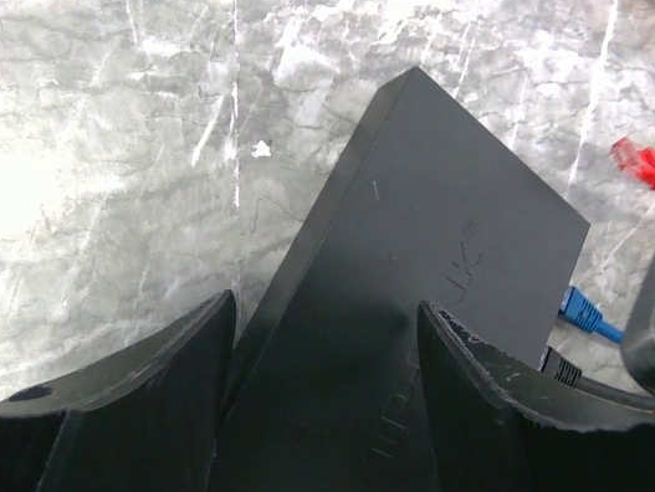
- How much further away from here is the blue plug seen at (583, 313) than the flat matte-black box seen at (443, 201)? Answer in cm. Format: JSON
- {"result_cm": 5.2}
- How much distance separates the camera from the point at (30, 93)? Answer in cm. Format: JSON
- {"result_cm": 13.7}
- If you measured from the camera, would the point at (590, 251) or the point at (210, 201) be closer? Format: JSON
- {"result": "point at (210, 201)"}
